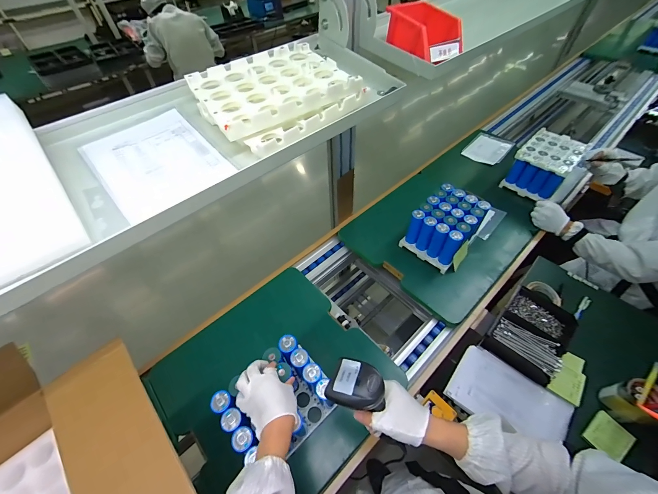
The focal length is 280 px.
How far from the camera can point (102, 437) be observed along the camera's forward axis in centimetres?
45.8

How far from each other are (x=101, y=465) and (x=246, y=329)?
44.3 centimetres

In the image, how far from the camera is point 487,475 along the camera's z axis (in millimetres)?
400

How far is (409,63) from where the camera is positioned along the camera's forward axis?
58.4 centimetres

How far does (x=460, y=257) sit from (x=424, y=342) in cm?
29.4

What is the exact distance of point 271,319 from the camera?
0.875 meters

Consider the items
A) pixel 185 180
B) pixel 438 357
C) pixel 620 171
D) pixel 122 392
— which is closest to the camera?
pixel 185 180

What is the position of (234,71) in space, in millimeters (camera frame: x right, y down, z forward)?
(-166, -307, 491)

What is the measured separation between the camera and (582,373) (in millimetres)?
728

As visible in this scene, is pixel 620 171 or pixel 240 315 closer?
pixel 240 315

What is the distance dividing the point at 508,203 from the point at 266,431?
1131 millimetres

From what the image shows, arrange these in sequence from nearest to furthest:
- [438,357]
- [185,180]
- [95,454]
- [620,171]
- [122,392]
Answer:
1. [185,180]
2. [95,454]
3. [122,392]
4. [438,357]
5. [620,171]

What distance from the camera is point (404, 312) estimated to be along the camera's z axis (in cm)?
126.7

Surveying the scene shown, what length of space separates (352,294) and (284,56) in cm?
109.5

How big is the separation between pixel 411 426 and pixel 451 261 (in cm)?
57.8

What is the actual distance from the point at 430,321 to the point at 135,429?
74.5 cm

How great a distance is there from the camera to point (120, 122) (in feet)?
1.476

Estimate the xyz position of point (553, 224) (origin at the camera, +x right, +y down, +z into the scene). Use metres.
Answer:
(0.761, -0.077, 0.951)

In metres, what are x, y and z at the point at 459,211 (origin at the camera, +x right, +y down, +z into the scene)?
(0.410, -0.112, 0.882)

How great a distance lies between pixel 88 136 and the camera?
16.78 inches

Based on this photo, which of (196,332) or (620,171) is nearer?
(196,332)

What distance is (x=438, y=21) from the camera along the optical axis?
62.0 cm
